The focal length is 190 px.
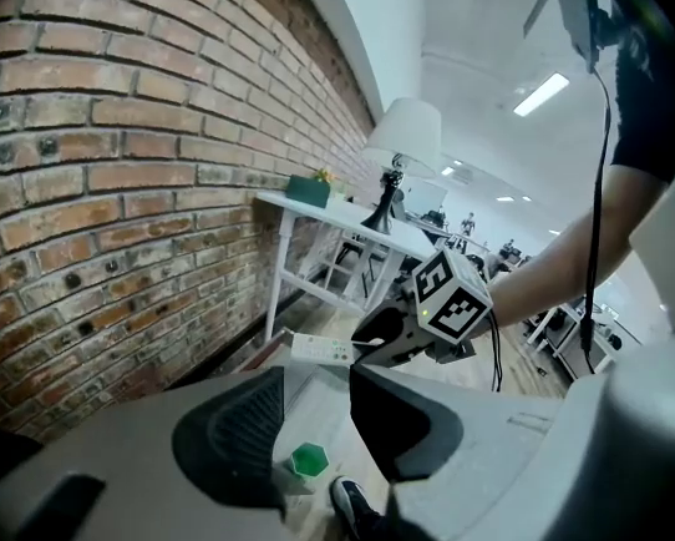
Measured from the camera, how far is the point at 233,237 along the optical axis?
56.3 cm

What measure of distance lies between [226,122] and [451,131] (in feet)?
13.17

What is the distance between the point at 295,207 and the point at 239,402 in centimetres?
53.3

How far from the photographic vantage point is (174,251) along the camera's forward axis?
37.7cm

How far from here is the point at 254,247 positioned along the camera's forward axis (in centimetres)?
69.6

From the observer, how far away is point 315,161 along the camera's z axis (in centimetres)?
84.5

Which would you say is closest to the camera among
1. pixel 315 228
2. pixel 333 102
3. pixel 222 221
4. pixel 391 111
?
pixel 391 111

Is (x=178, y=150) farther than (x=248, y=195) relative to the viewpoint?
No

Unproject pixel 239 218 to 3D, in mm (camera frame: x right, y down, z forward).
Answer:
(-316, -171, 556)

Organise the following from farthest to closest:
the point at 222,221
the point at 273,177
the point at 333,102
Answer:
1. the point at 333,102
2. the point at 273,177
3. the point at 222,221

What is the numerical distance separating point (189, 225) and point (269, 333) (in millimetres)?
574

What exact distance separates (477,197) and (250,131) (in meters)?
5.21

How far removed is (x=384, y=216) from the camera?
21.32 inches

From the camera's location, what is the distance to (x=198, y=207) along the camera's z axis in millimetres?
398

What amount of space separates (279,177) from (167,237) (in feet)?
1.49

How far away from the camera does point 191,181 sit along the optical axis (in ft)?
1.14

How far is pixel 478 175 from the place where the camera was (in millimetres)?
3599

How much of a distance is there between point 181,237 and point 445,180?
5.16 meters

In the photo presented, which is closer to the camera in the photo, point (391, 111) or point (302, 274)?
point (391, 111)

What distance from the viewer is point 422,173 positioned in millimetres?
512

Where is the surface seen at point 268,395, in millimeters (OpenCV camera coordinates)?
(-33, 62, 79)

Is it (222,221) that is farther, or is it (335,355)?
(222,221)

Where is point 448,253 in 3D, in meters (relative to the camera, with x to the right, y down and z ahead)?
(0.130, -0.020, 0.206)
